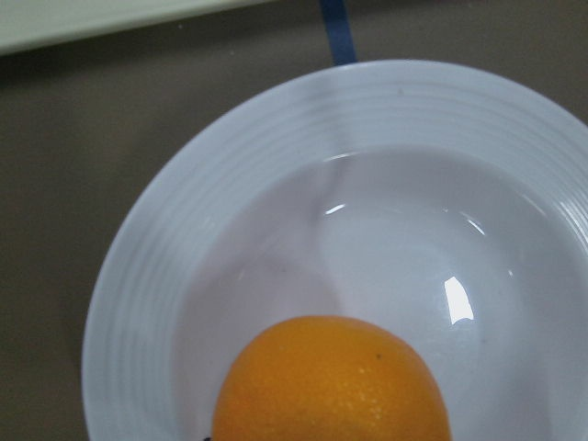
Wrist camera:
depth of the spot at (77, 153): 17 cm
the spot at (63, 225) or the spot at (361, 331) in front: The spot at (361, 331)
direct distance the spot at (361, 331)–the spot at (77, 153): 13 cm
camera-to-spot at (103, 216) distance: 17 cm
